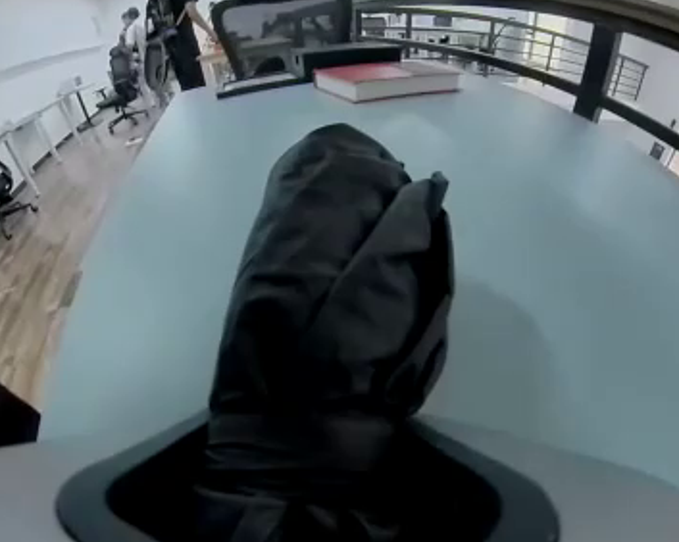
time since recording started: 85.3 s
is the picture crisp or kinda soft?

kinda soft and a bit blurry

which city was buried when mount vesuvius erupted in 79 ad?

pompeii was buried, along with nearby towns like herculaneum.

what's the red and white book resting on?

the light blue tabletop

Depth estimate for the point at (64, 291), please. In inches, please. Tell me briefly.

Maybe 44.0 inches.

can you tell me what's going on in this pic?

a bundle of folded black fabric sits in front of the camera over a pale blue table, with a book at the far end and an office with chairs and people behind.

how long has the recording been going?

85.3 s

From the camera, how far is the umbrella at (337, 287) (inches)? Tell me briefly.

3.9 inches.

